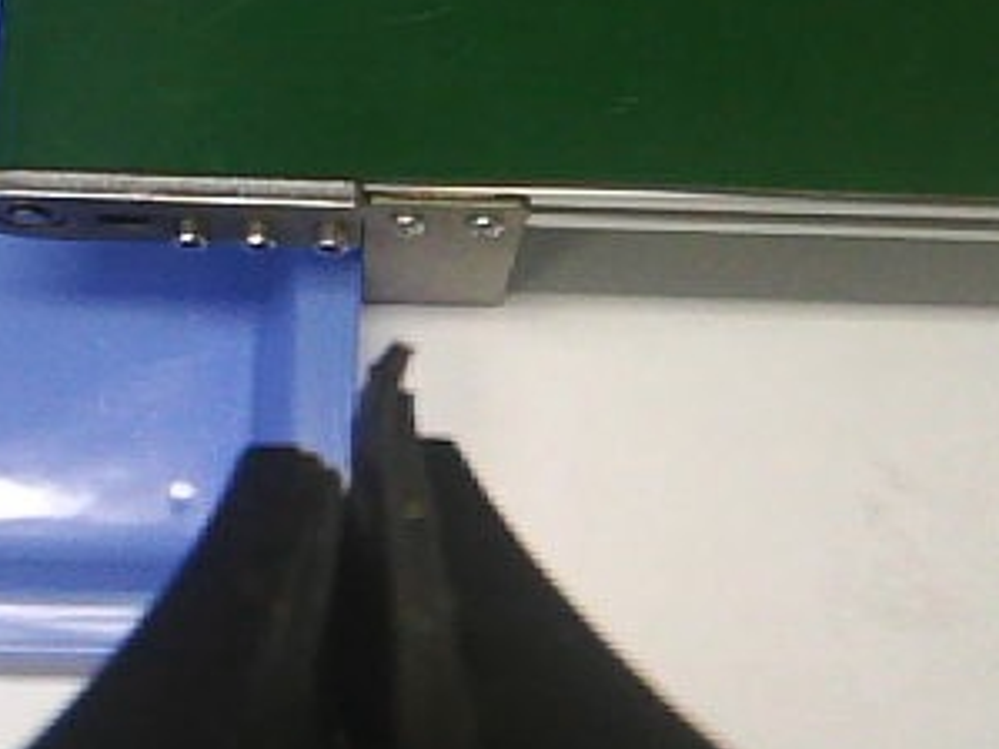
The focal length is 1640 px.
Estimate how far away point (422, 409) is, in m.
0.370
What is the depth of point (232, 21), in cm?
33.3
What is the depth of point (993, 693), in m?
0.350
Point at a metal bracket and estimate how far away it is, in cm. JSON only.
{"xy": [436, 245], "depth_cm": 34.1}
